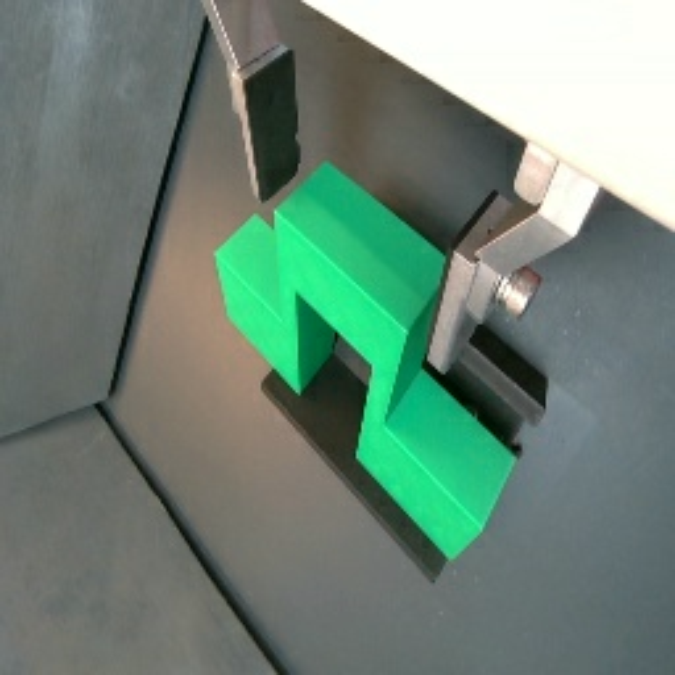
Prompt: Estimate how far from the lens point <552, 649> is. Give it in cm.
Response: 20.9 cm

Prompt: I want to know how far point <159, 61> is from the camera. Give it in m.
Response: 0.273 m

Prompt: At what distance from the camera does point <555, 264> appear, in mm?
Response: 193 mm

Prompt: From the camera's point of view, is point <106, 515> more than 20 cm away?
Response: yes

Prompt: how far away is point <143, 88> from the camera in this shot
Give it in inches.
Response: 10.9 in

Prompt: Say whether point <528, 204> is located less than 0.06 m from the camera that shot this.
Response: no

